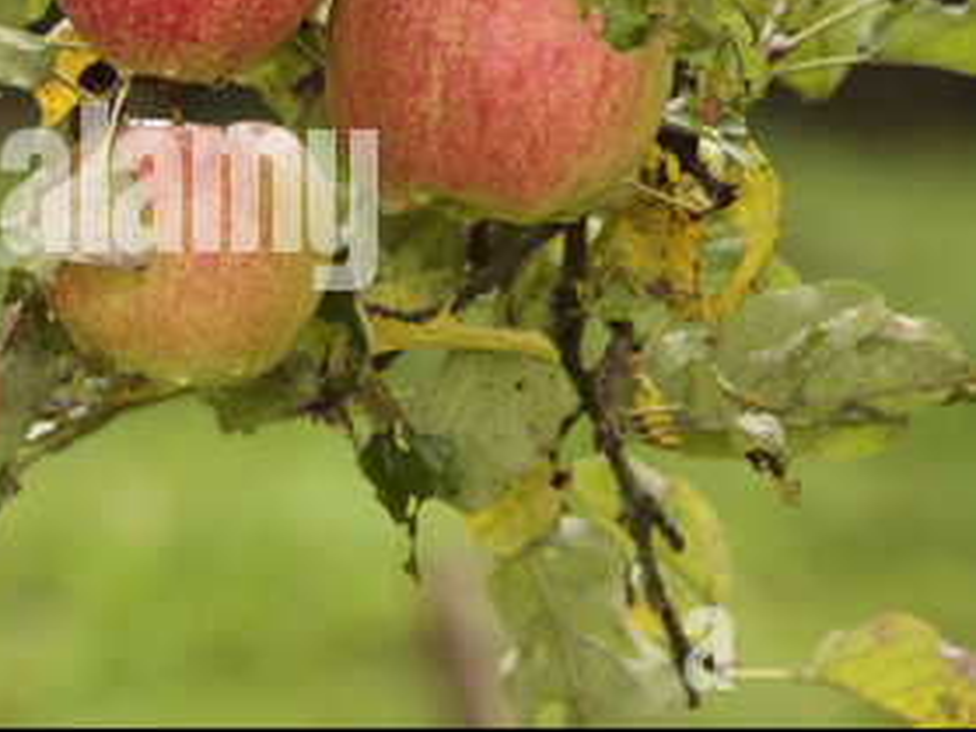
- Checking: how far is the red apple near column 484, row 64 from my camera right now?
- ~728 millimetres
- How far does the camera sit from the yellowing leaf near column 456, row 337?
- ~785 millimetres
